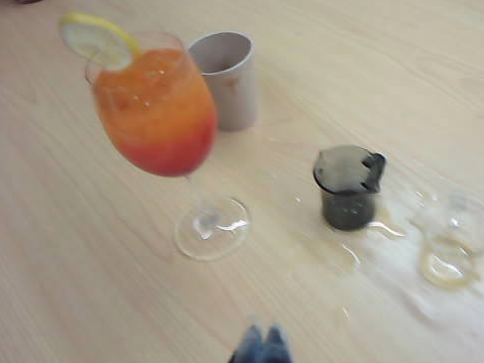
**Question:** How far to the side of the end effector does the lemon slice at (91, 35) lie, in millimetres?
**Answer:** left 136 millimetres

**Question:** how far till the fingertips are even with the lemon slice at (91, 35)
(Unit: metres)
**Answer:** 0.230 metres

